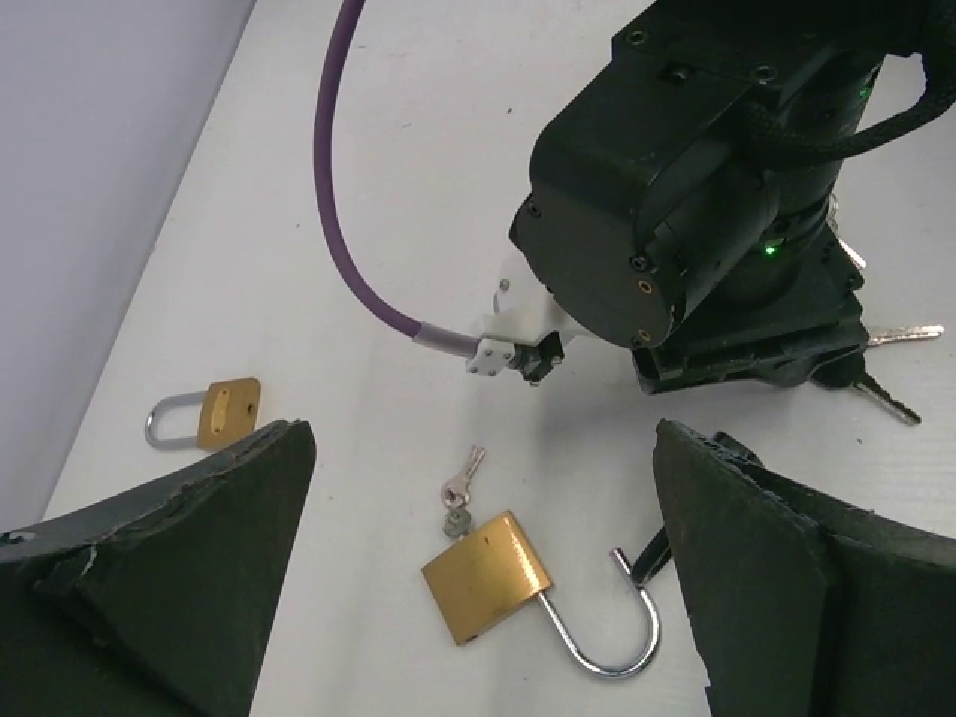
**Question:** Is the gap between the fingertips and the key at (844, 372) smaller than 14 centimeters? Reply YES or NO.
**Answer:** NO

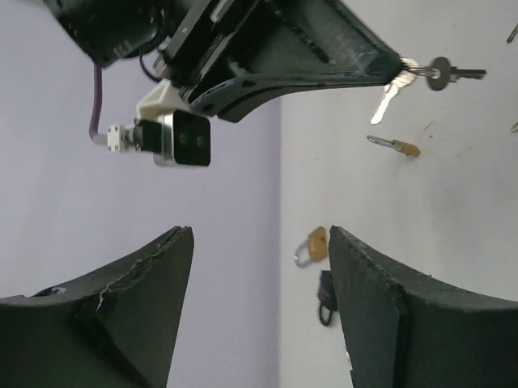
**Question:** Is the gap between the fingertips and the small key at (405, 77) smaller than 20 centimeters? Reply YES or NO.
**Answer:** YES

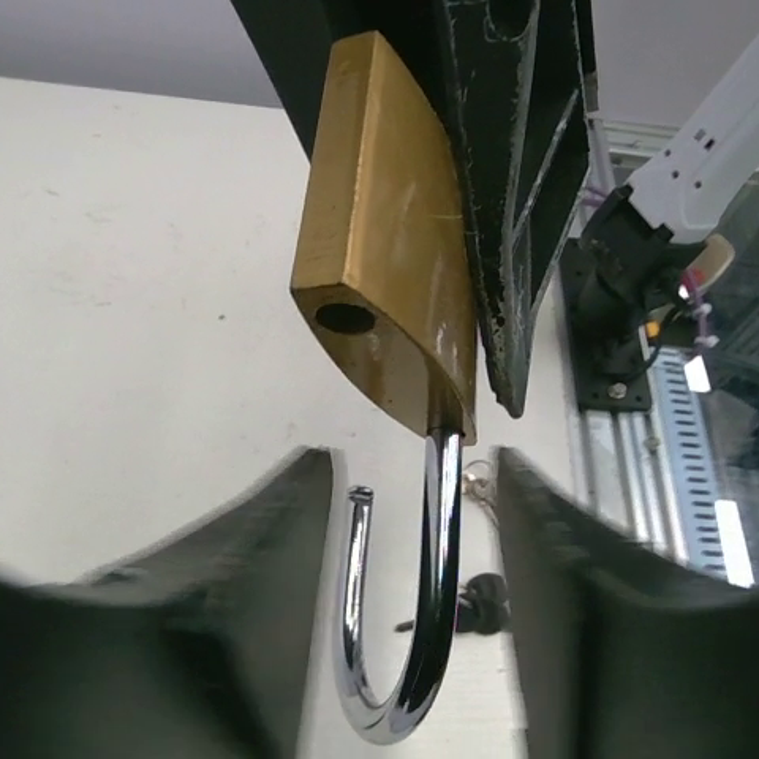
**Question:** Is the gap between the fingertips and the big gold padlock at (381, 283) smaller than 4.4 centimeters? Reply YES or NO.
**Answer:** NO

